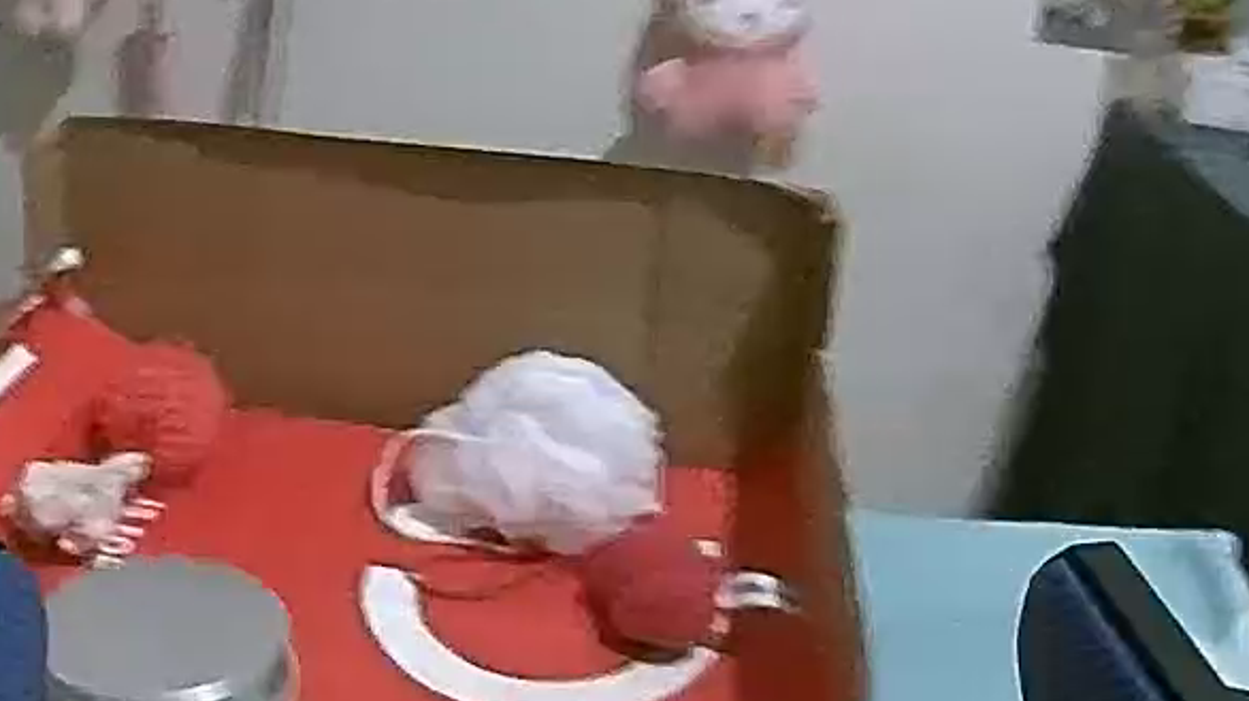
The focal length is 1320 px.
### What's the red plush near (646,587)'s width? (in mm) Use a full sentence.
Side to side, the width of the red plush near (646,587) is about 47 mm.

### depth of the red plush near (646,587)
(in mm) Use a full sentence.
The camera's distance to the red plush near (646,587) comes out to 452 mm.

